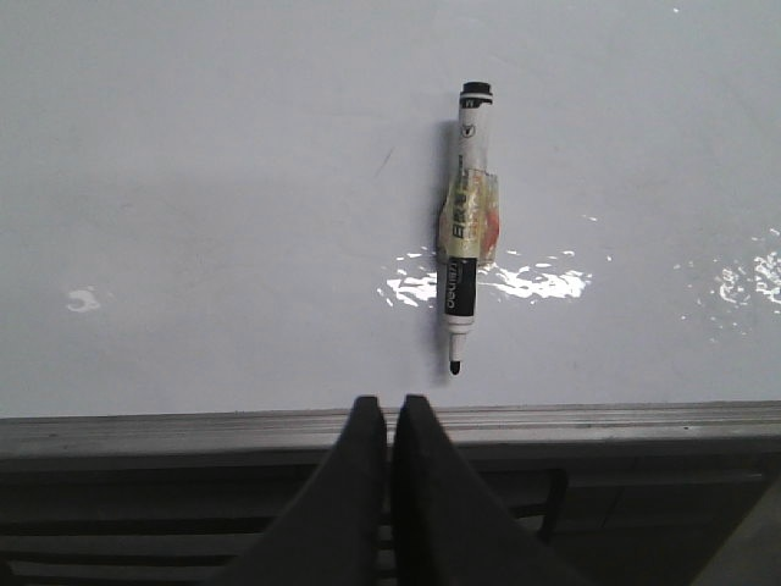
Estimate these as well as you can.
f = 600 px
[INFO] claw tip to the marker distance: 16.9 cm
[INFO] fingertip plane to the whiteboard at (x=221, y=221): 18.4 cm
[INFO] the whiteboard left or right of hand: left
